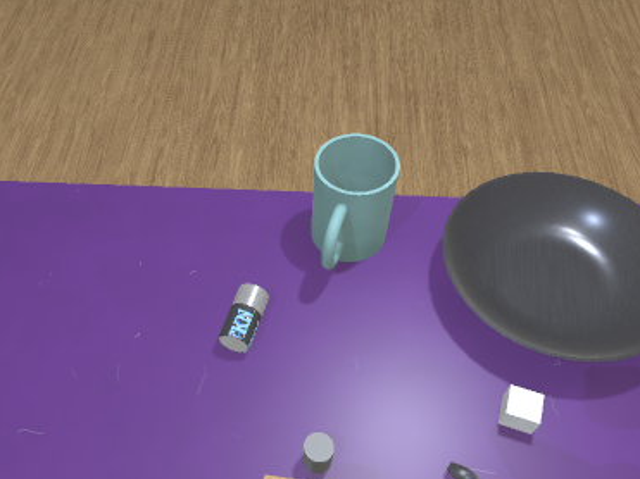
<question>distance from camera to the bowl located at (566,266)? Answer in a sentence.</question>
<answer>The camera is 56.0 cm from the bowl located at (566,266).</answer>
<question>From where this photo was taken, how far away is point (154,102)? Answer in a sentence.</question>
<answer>It's about 203.1 cm away.</answer>
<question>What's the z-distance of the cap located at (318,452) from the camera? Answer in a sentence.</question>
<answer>It's 43.0 cm away.</answer>
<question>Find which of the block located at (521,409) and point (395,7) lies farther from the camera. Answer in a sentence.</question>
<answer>Point (395,7) is deeper.</answer>
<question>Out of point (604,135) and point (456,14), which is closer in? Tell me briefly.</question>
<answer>Closer: point (604,135)</answer>
